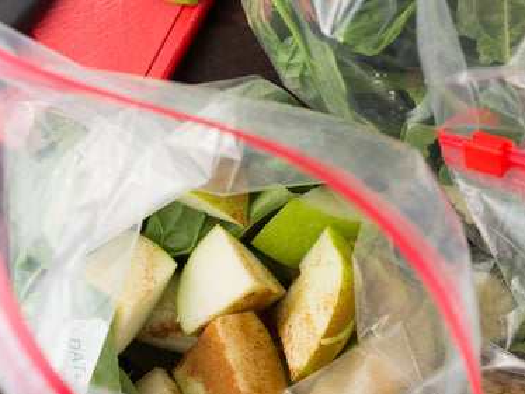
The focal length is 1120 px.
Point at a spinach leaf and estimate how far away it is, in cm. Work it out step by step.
Pixel: (174, 229)
Edge pixels: (143, 229), (201, 227)
Apparent size = sqrt((201 - 143)^2 + (229 - 227)^2) = 58 px
Physical size: about 2.1 cm
Distance from the camera = focal length * physical size / apparent size = 1120 * 2.1 / 58 = 40.6 cm
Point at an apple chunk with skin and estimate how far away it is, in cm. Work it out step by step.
Pixel: (317, 306)
Edge pixels: (299, 379), (336, 232)
Apparent size = sqrt((336 - 299)^2 + (379 - 232)^2) = 152 px
Physical size: about 5.1 cm
Distance from the camera = focal length * physical size / apparent size = 1120 * 5.1 / 152 = 37.6 cm
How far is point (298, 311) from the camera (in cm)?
38.4
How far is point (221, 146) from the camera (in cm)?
34.6
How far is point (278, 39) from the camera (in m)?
0.432
